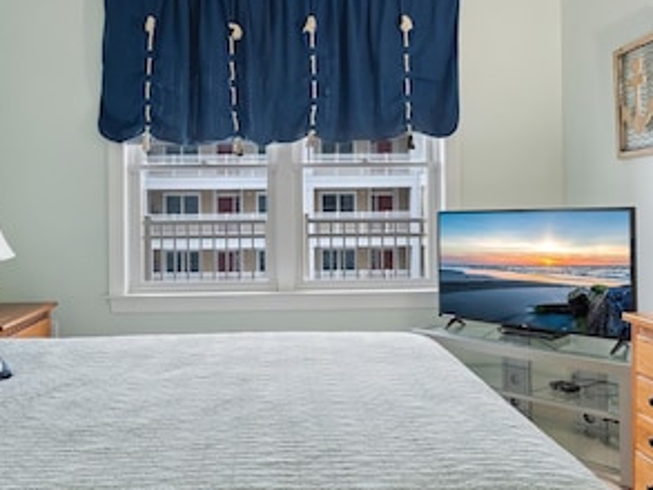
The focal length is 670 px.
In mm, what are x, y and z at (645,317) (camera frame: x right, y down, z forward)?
(1057, 238, 2309)

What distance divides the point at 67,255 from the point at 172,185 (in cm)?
70

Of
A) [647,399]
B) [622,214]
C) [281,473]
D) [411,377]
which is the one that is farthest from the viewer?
[622,214]

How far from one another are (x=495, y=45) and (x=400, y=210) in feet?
3.58

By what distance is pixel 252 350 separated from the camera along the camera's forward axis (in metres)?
2.22

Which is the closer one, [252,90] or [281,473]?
[281,473]

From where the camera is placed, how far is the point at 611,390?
122 inches

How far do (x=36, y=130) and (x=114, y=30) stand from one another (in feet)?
2.32

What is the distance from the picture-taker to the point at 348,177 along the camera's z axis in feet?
12.9

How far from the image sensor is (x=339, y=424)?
4.87 feet

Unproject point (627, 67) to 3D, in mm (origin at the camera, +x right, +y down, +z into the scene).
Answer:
(1425, -850, 3233)

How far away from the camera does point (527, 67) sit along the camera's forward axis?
3874mm

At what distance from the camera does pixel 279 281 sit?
3857 millimetres

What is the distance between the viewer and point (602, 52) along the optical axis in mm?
3460

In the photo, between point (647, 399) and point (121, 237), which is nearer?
point (647, 399)

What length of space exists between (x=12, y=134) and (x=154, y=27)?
992 mm

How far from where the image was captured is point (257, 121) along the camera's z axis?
12.1 ft

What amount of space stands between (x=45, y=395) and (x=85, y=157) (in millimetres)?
2214

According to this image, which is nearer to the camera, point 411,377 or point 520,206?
point 411,377

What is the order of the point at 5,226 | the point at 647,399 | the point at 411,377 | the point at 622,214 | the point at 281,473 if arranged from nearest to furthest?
the point at 281,473
the point at 411,377
the point at 647,399
the point at 622,214
the point at 5,226

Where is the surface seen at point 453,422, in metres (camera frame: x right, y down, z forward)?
(0.27, 0.38, 1.48)

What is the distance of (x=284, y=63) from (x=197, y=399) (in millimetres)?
2442

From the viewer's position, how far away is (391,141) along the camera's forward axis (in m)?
3.93
